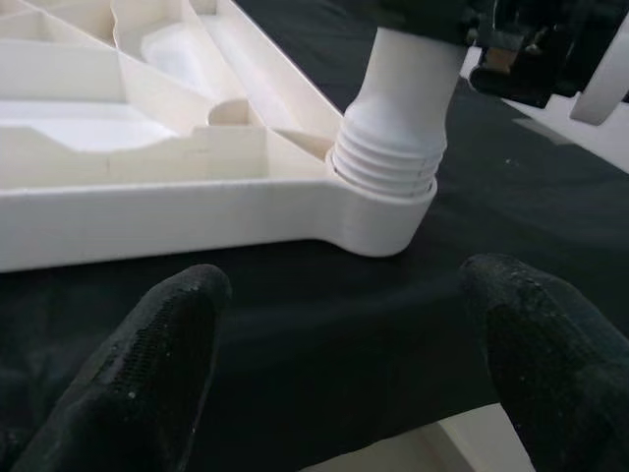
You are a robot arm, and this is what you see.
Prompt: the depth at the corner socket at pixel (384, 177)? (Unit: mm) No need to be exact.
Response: 185

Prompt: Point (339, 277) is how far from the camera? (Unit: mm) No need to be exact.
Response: 207

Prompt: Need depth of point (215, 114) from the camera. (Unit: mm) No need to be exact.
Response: 245

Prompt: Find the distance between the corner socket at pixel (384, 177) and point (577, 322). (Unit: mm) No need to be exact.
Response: 126

